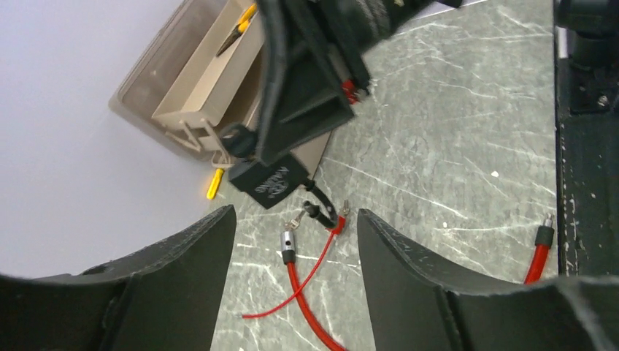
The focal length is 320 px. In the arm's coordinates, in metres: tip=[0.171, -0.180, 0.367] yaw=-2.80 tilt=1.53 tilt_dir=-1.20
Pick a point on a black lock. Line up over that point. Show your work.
Black lock: at (267, 182)
Where the gripper would land: (449, 336)
Error right in the image ≈ -0.070 m
Error up in the image ≈ 0.080 m
Image right, in the arm's axes = (cos(yaw), sin(yaw)) = (cos(-2.80), sin(-2.80)) = (-0.942, -0.335)
Image up, in the arm's axes = (-sin(yaw), cos(yaw)) = (0.335, -0.942)
Move = error right × image right + error up × image up = -0.070 × (-0.942, -0.335) + 0.080 × (0.335, -0.942) = (0.093, -0.052) m
Target = tip + move = (0.171, -0.180) + (0.093, -0.052) = (0.264, -0.232) m
Length of the move = √(0.093² + (-0.052)²) = 0.107 m
Lined up already (within 0.02 m)? 0.107 ≥ 0.02, so no
